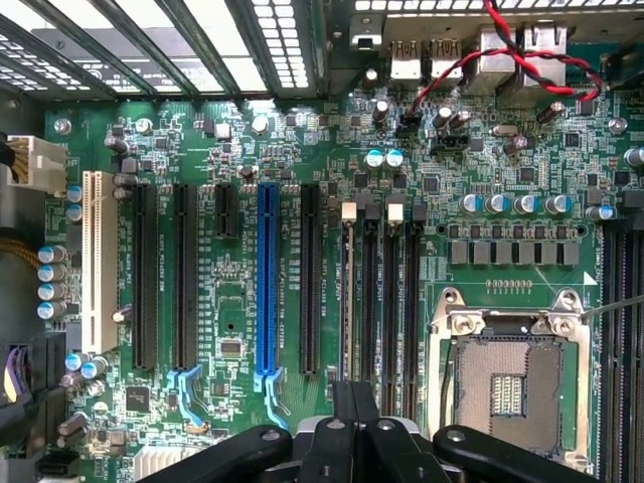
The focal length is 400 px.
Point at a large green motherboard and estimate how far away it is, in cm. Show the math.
Pixel: (265, 176)
Edge pixels: (117, 288), (602, 280)
Apparent size = sqrt((602 - 117)^2 + (288 - 280)^2) = 485 px
Real size ≈ 23.8 cm
Distance = focal length * real size / apparent size = 400 * 23.8 / 485 = 19.6 cm
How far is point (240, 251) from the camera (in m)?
0.196
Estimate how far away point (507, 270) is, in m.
0.190
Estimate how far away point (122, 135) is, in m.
0.198
